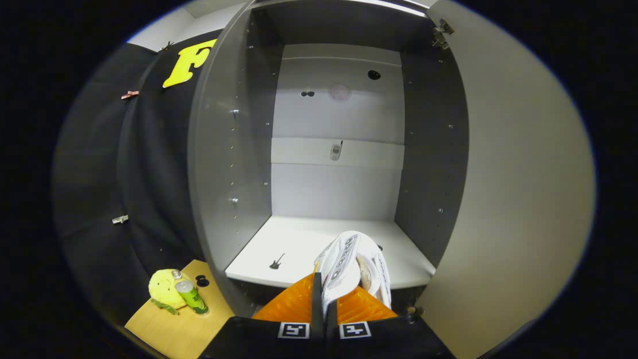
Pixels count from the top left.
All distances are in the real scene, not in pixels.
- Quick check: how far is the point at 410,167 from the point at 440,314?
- 36.5 centimeters.
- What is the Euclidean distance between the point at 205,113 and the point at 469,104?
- 35.1 centimeters.
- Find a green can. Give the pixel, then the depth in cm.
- 192,296, 30.6 centimeters
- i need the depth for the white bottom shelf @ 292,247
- 32.7 centimeters.
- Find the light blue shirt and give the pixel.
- No light blue shirt in this image.
